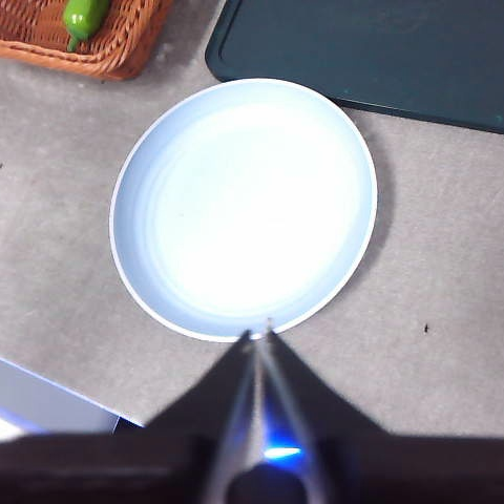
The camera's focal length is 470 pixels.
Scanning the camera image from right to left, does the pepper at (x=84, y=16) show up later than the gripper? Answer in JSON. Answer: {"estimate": "yes"}
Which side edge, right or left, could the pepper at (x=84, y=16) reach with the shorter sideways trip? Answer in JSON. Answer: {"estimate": "left"}
